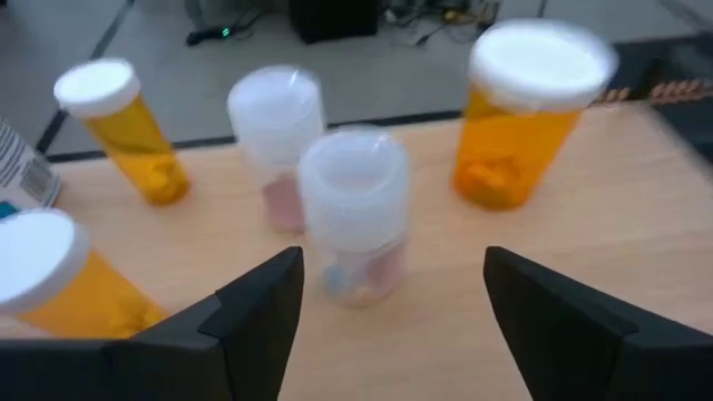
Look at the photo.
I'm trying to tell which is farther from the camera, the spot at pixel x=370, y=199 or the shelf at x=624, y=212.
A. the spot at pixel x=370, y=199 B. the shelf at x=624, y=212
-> B
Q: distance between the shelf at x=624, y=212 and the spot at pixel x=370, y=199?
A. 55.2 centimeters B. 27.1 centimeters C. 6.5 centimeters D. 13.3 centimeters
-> D
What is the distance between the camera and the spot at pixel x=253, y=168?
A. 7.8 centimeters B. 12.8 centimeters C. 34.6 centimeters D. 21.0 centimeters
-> B
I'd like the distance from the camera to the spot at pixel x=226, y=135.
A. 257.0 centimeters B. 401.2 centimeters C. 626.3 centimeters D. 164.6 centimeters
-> D
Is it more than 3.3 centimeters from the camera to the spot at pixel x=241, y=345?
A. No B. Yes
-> B
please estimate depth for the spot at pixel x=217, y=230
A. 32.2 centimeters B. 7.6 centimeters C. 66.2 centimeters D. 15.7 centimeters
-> D
